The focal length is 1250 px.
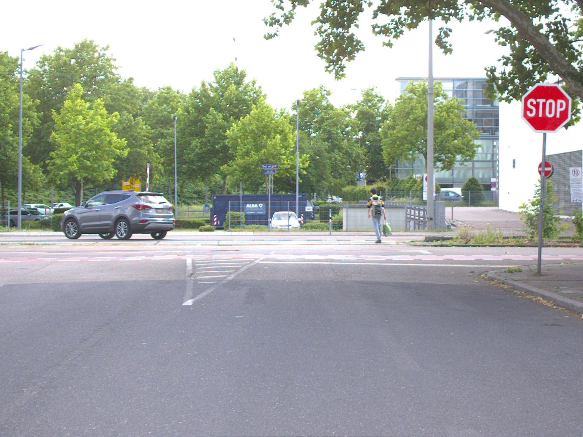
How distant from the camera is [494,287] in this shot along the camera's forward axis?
69.3 ft

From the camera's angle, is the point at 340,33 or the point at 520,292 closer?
the point at 520,292

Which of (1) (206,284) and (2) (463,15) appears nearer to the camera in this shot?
(1) (206,284)

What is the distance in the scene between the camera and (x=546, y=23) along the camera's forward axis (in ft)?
94.3

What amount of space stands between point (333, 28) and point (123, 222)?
54.9 ft

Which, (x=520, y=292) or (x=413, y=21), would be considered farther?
(x=413, y=21)

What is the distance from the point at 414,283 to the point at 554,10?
923 centimetres

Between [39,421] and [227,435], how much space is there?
131cm

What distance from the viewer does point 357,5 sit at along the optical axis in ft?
93.4

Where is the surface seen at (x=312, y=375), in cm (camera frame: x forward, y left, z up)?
(1040, -17, -130)

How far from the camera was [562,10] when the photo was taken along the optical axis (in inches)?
1096

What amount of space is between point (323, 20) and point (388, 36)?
1.54 meters

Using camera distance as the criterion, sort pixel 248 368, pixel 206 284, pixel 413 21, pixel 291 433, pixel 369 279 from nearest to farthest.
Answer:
pixel 291 433 → pixel 248 368 → pixel 206 284 → pixel 369 279 → pixel 413 21

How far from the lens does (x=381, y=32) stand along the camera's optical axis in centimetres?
2817

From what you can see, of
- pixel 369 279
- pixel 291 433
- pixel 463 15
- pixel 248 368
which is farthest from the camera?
pixel 463 15

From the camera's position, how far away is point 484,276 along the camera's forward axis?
944 inches

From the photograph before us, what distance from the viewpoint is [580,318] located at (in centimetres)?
1632

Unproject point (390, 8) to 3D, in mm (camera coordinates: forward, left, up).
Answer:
(27695, -2202, 4629)

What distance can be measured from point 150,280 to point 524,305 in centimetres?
663

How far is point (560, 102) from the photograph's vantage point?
22.6 m

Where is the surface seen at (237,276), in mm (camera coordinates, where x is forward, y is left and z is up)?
(22530, 969, -1033)

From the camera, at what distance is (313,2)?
25813 mm

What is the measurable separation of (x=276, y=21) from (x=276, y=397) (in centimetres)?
2040
